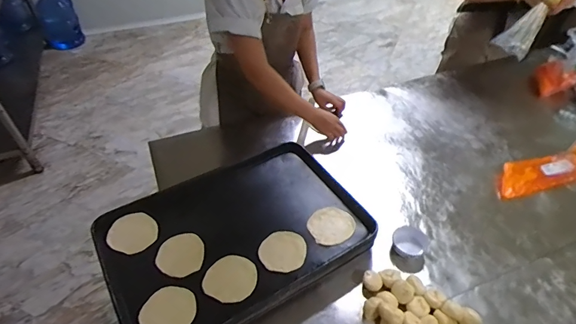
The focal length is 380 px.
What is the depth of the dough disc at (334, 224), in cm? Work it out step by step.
Edge pixels: (306, 226), (356, 226)
Actual size: about 12.4 cm
Size in the image = 356 - 306 = 50 px
Distance from the camera = focal length * actual size / size in the image = 380 * 12.4 / 50 = 94.2 cm
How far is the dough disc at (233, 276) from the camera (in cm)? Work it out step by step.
Edge pixels: (202, 279), (257, 279)
Actual size: about 12.2 cm
Size in the image = 257 - 202 = 55 px
Distance from the camera = focal length * actual size / size in the image = 380 * 12.2 / 55 = 84.3 cm
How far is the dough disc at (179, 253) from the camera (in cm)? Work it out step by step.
Edge pixels: (156, 255), (204, 255)
Actual size: about 11.1 cm
Size in the image = 204 - 156 = 48 px
Distance from the camera = focal length * actual size / size in the image = 380 * 11.1 / 48 = 87.9 cm
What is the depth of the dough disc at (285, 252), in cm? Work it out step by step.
Edge pixels: (257, 252), (307, 252)
Actual size: about 11.6 cm
Size in the image = 307 - 257 = 50 px
Distance from the camera = focal length * actual size / size in the image = 380 * 11.6 / 50 = 88.2 cm
